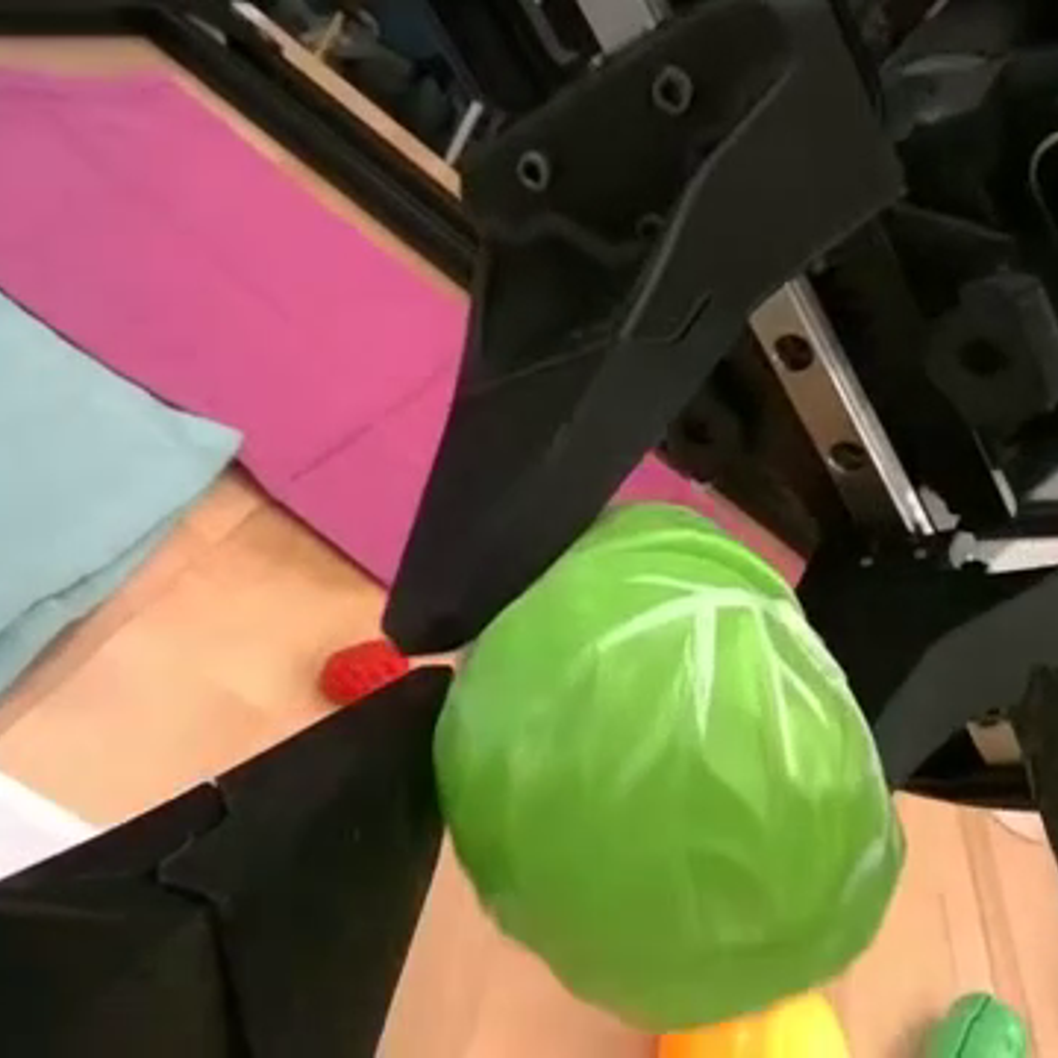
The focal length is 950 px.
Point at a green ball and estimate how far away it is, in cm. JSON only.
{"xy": [668, 768], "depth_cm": 8.0}
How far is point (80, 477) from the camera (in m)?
0.29
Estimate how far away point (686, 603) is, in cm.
8.5
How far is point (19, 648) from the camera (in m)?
0.24
